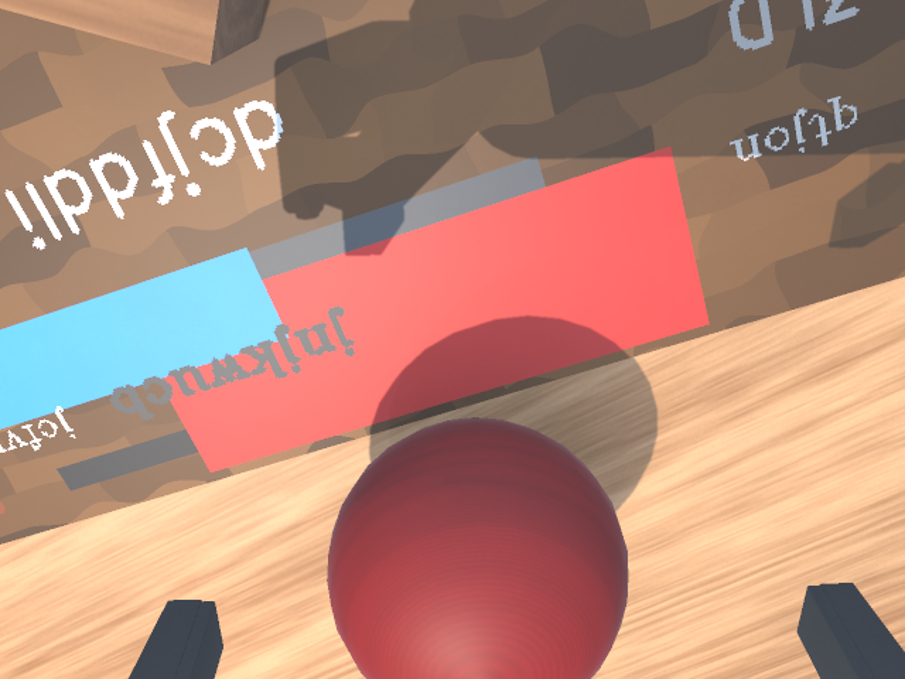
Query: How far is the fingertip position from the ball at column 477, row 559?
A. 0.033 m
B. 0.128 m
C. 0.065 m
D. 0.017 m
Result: A
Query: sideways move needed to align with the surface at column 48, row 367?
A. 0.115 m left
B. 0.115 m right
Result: A
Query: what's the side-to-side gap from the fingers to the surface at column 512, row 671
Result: 0.003 m right
